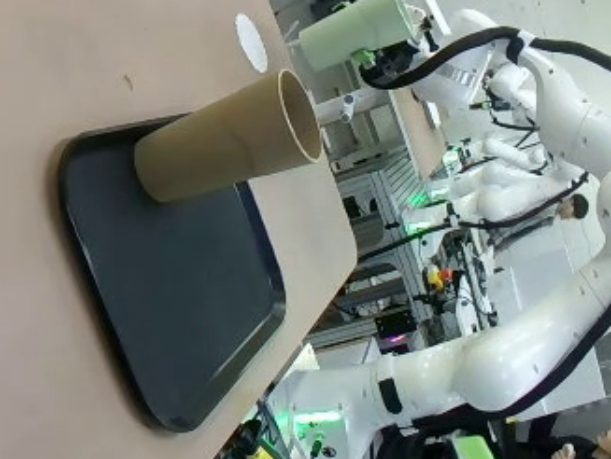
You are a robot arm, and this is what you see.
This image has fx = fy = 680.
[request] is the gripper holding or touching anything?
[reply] It looks like the gripper on the white arm is holding a light green cup.
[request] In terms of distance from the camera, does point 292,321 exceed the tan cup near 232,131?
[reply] yep
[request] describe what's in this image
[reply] A tan cup stands on a black tray on a beige table, with a light green cup by a white robot arm and more robot arms in the lab behind.
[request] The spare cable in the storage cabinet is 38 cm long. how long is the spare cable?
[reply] 38 cm
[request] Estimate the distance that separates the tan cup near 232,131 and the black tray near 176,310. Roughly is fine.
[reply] about 17 cm
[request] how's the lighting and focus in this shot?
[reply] It's brightly lit and clear enough to make out the main objects, though a bit soft.
